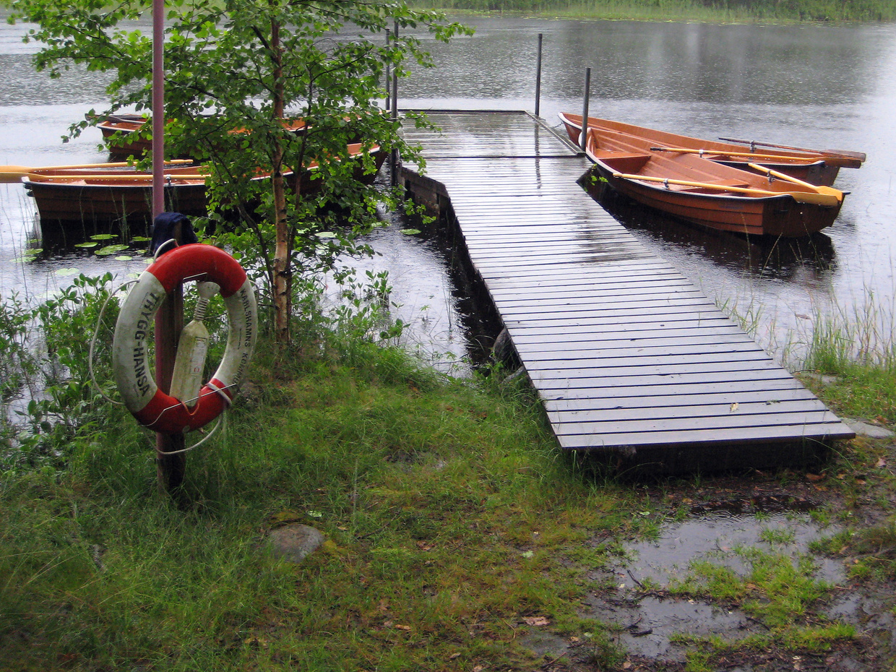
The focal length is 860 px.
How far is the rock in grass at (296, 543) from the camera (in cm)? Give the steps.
Endpoints: (268, 539), (324, 539)
Actual size ≈ 21.6 cm
Size in pixels = 324 - 268 = 56 px
Depth = focal length · actual size / size in pixels = 860 · 21.6 / 56 = 331.7 cm
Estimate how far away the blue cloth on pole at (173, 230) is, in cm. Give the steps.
Endpoints: (150, 248), (194, 232)
Actual size ≈ 17.5 cm
Size in pixels = √((194 - 150)² + (248 - 232)²) = 47 px
Depth = focal length · actual size / size in pixels = 860 · 17.5 / 47 = 320.2 cm
